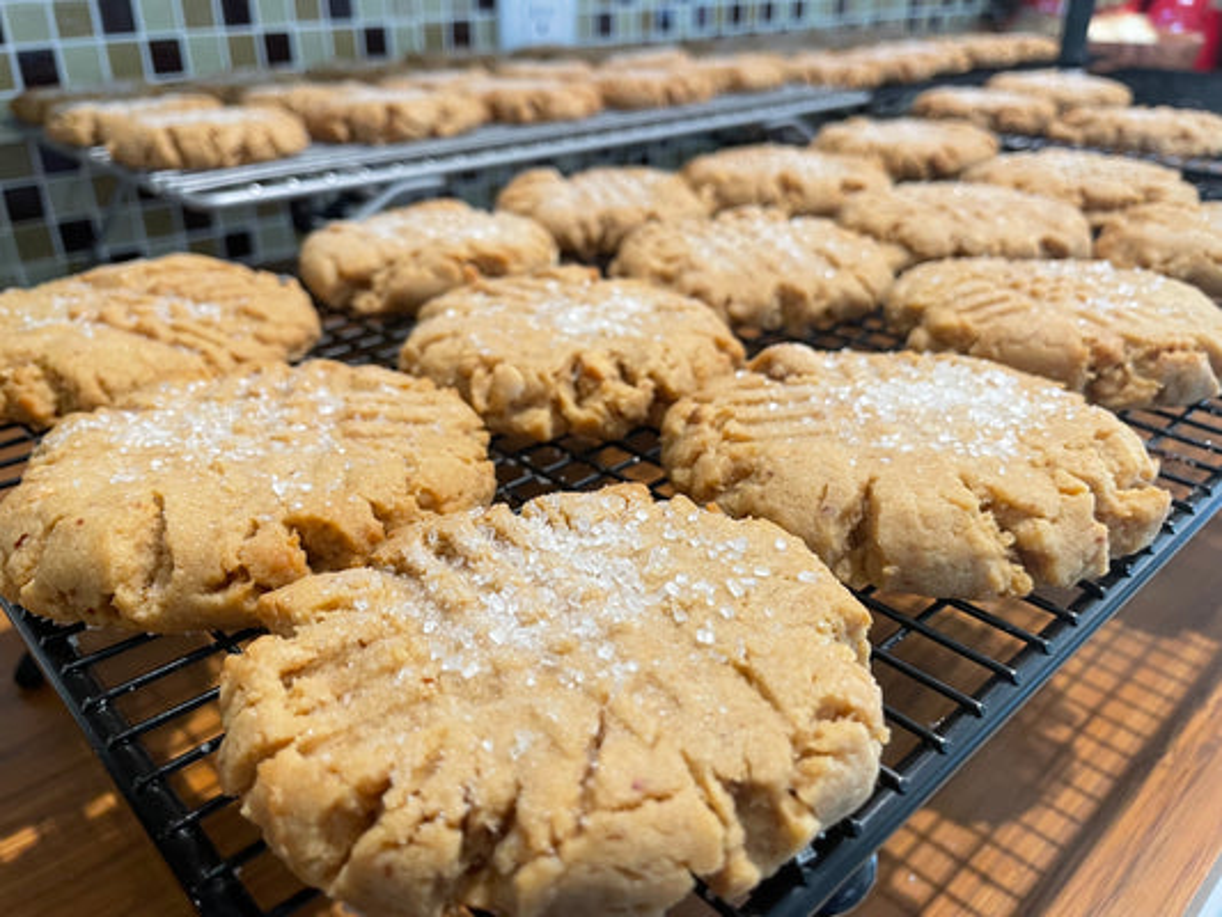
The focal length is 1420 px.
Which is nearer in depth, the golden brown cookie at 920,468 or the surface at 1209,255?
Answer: The golden brown cookie at 920,468
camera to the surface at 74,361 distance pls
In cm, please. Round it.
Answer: Approximately 23 cm
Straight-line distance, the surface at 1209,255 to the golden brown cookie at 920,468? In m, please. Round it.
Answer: Approximately 0.12 m
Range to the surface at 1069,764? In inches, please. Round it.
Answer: Approximately 9 in
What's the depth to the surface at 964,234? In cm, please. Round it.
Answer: Approximately 29 cm
